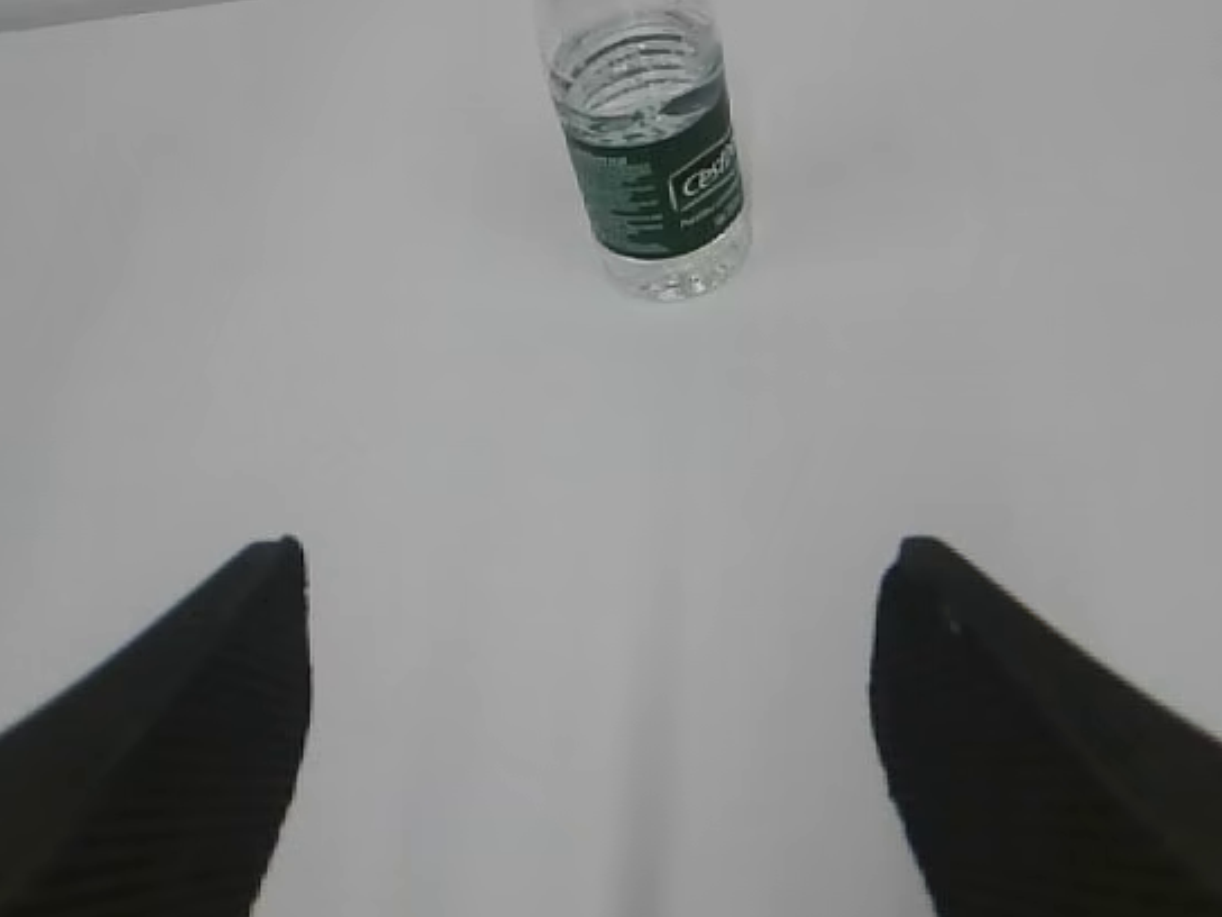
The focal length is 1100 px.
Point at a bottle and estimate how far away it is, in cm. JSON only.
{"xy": [632, 59], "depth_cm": 34.5}
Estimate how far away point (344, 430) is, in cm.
41.2
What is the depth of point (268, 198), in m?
0.510
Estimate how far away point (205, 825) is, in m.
0.090
